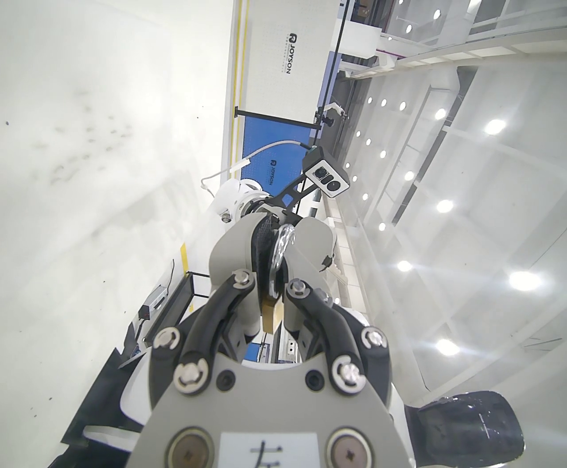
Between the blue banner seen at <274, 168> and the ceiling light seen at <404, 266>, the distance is 367cm.
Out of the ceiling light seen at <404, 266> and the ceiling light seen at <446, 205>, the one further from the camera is the ceiling light seen at <404, 266>.
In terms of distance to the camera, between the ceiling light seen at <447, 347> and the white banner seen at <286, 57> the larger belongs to the ceiling light.
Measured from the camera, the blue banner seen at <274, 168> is 287cm away.
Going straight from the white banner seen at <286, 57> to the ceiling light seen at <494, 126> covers 358cm.
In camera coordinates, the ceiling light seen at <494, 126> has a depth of 315cm.
